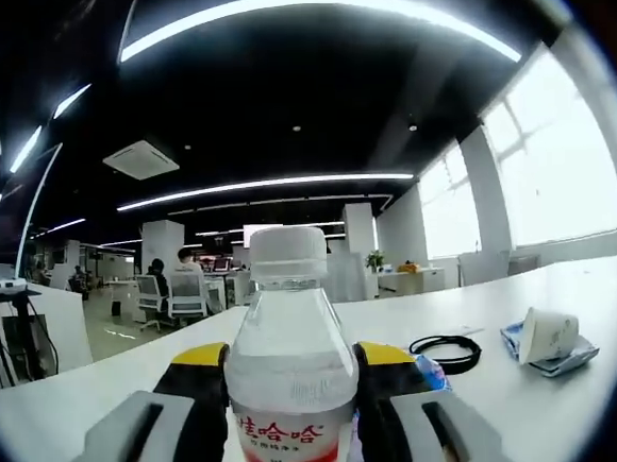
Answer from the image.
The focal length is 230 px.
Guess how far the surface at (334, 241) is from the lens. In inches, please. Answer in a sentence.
In this image, the depth of the surface at (334, 241) is roughly 240.0in.
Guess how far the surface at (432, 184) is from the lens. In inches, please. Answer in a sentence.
In this image, the depth of the surface at (432, 184) is roughly 161.1in.
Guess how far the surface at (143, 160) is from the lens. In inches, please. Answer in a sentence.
In this image, the depth of the surface at (143, 160) is roughly 109.6in.
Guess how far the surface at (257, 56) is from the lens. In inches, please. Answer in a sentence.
In this image, the depth of the surface at (257, 56) is roughly 65.8in.
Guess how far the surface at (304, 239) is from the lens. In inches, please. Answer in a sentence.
In this image, the depth of the surface at (304, 239) is roughly 3.3in.
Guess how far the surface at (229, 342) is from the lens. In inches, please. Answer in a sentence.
In this image, the depth of the surface at (229, 342) is roughly 17.5in.
